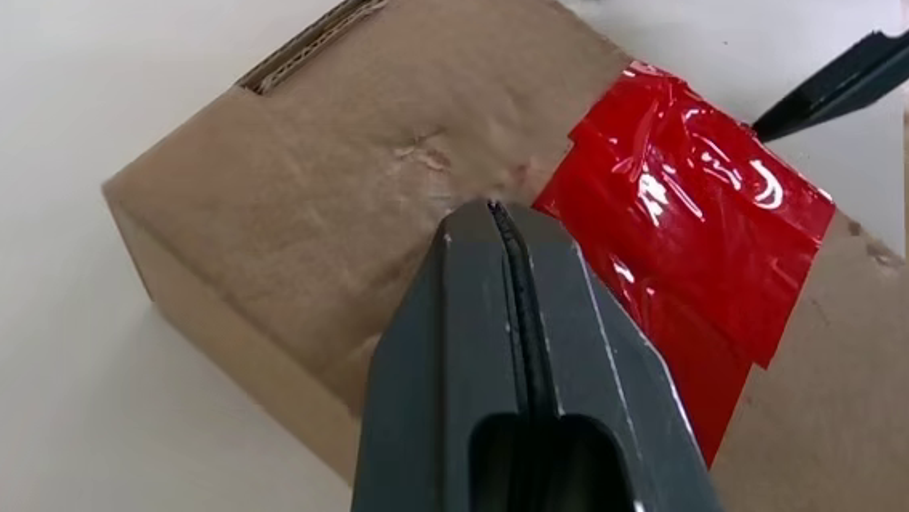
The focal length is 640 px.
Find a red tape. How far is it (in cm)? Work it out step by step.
Pixel: (701, 230)
Endpoints: (568, 155), (779, 340)
Size in the image = sqrt((779 - 568)^2 + (340 - 155)^2) = 281 px
Real size: about 4.7 cm
Depth = focal length * real size / size in the image = 640 * 4.7 / 281 = 10.7 cm
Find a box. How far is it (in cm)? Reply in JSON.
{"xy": [278, 219], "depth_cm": 9.8}
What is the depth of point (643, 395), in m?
0.060
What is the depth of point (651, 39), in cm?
21.0
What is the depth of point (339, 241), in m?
0.098
